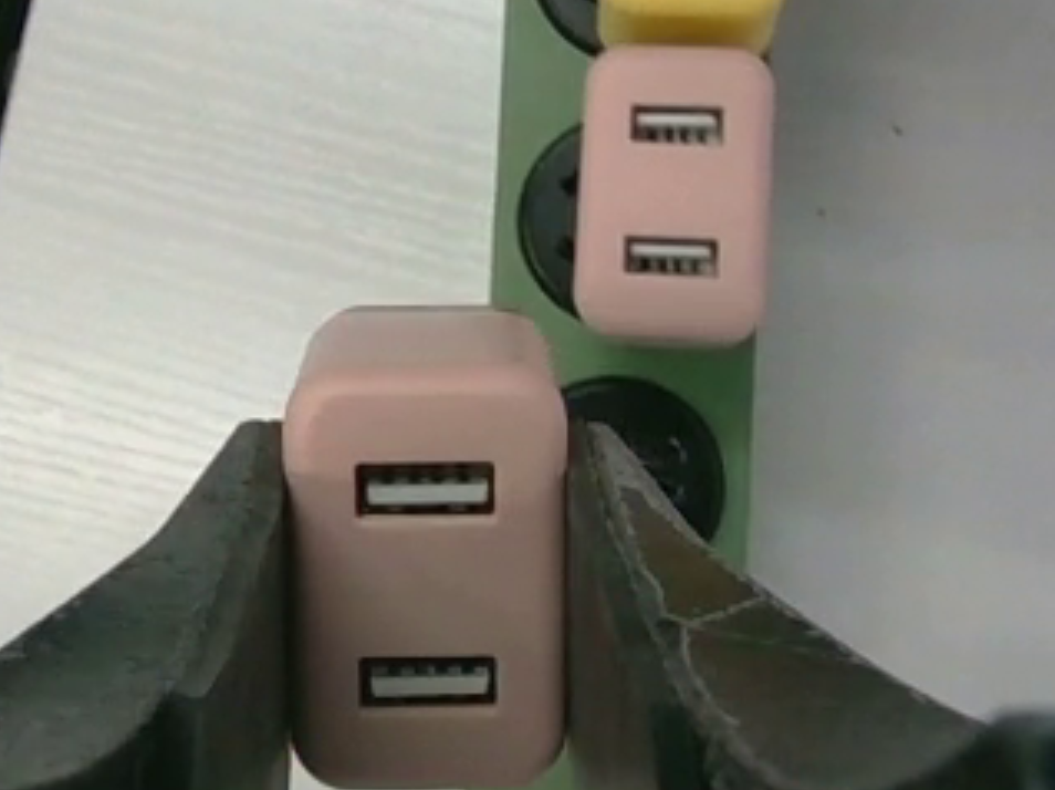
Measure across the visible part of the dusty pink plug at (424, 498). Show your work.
Real span: about 4.5 cm
Endpoints: (424, 307), (424, 788)
Apparent span = 788 - 307 = 481 px
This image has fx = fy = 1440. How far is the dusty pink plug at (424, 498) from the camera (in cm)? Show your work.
Depth = focal length * real span / apparent span = 1440 * 4.5 / 481 = 13.5 cm
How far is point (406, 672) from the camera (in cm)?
12.9
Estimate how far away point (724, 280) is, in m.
0.193
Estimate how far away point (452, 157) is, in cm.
27.7
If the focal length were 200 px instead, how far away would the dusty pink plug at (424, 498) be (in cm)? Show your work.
Depth = focal length * real span / apparent span = 200 * 4.5 / 481 = 1.9 cm
